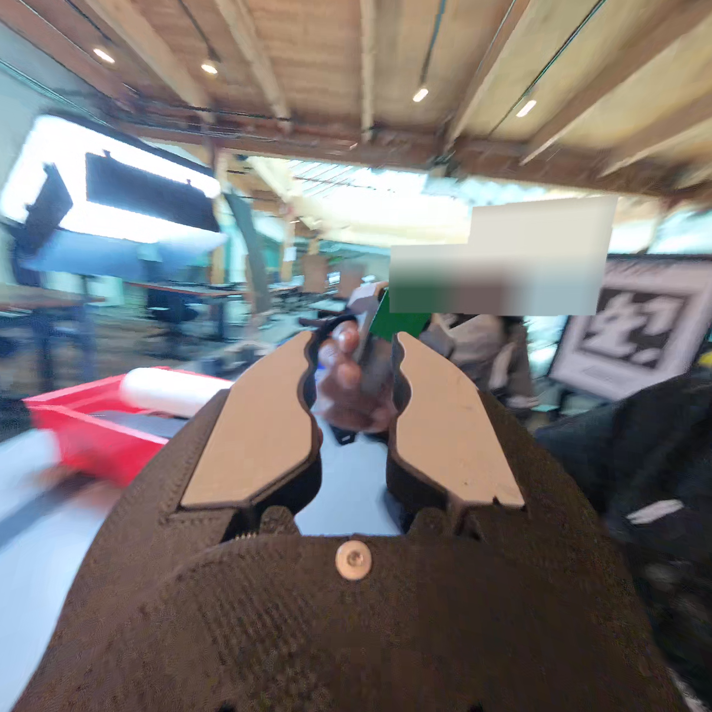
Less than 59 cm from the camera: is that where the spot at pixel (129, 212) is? yes
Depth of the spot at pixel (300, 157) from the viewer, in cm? 481.0 cm
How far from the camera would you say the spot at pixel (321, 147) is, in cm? 473.2 cm
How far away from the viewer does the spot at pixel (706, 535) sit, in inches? 9.5 in
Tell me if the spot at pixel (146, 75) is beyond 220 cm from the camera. yes
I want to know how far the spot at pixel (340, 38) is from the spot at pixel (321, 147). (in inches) 66.9 in
